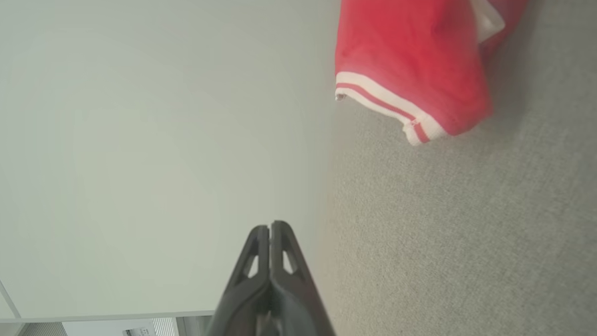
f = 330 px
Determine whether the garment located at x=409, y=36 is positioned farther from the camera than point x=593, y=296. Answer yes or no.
yes

